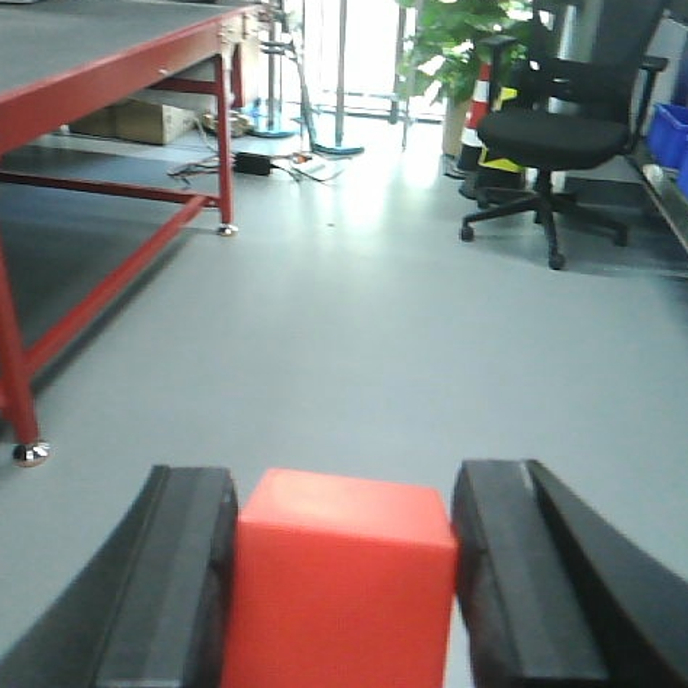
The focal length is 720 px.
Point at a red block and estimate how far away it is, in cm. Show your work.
Position in the image: (344, 568)
Edges: (235, 576), (452, 597)
Size in pixels = √((452 − 235)² + (597 − 576)²) = 218 px
True size ≈ 3.0 cm
Depth = focal length × true size ÷ size in pixels = 720 × 3.0 ÷ 218 = 9.9 cm
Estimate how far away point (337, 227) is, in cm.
281.8
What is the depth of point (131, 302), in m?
2.234
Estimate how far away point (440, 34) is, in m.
3.294
